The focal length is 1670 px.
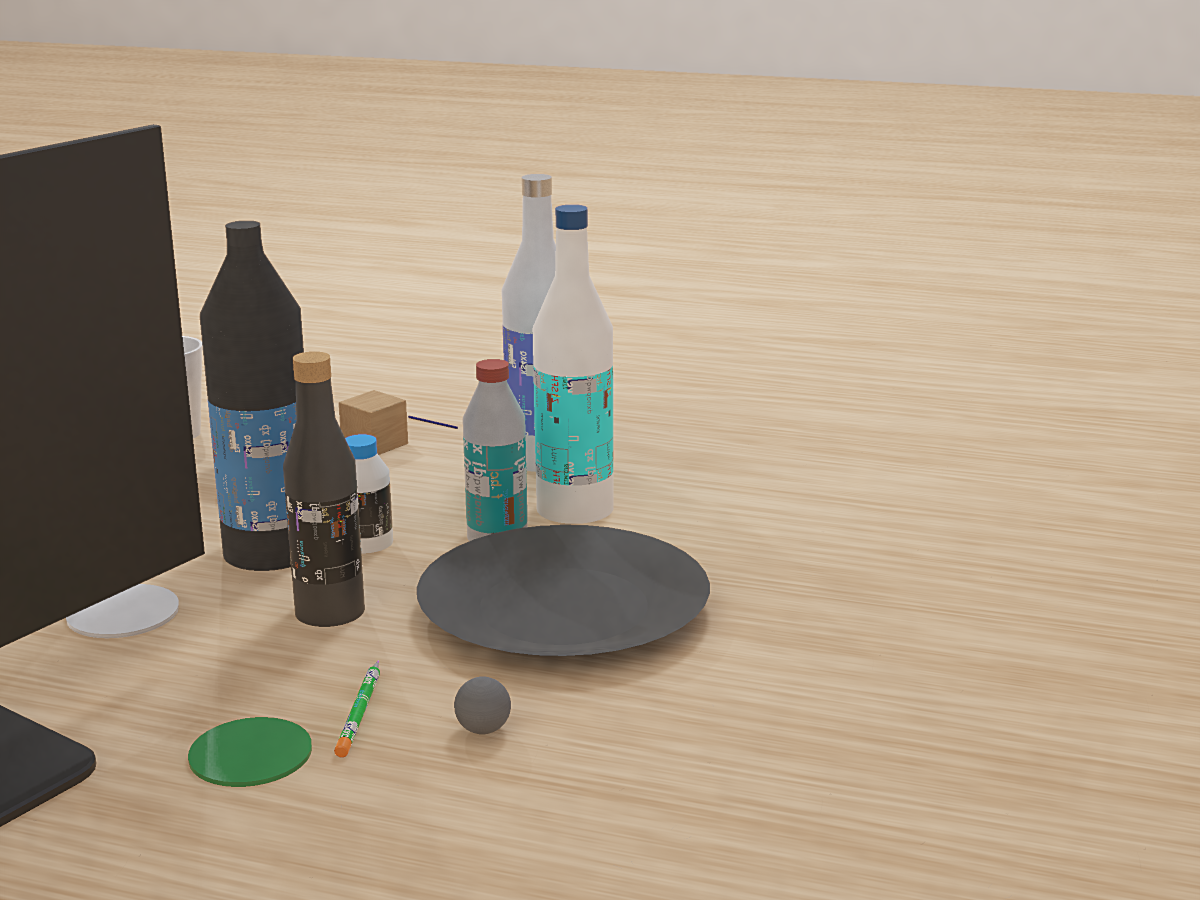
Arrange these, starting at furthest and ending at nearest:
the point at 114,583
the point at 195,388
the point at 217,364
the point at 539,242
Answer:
the point at 195,388
the point at 539,242
the point at 217,364
the point at 114,583

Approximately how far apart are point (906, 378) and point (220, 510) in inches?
34.28

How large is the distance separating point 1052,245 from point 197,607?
1.597 m

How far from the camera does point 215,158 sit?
10.522ft

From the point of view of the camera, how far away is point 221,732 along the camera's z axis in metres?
1.253

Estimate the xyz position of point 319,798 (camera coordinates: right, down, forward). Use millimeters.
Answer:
(-198, 246, 1178)

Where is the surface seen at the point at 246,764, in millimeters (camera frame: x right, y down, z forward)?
(-256, 228, 1212)

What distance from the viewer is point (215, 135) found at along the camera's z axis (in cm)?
341.9

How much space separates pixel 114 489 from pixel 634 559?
18.59 inches

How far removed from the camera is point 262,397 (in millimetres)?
1460

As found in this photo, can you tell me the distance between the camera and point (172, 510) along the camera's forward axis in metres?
1.320

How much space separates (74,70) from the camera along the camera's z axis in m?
4.215

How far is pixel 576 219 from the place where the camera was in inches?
60.09

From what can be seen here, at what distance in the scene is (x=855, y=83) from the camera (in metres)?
3.967

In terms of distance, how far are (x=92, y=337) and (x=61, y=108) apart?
8.908 ft

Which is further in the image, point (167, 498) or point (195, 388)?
point (195, 388)
